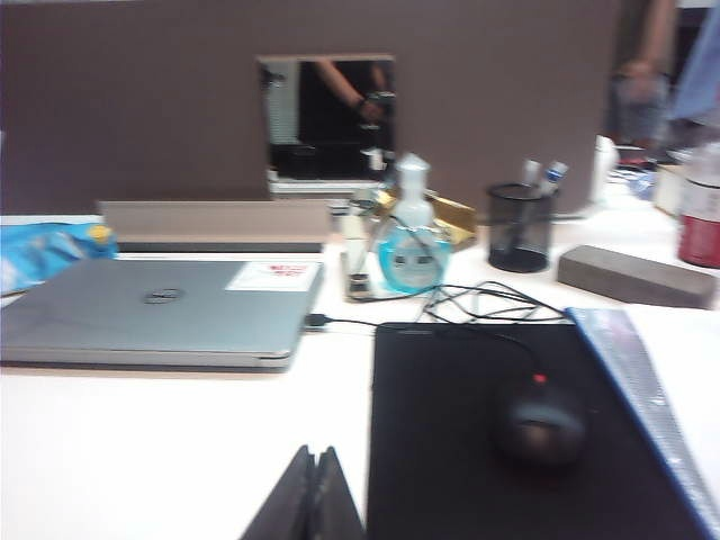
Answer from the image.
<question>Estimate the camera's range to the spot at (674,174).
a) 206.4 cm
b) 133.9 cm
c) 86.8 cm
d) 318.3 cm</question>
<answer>c)</answer>
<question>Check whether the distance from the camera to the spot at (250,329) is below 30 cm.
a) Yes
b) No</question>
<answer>b)</answer>
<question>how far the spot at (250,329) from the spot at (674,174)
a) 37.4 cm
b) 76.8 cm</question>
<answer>b)</answer>
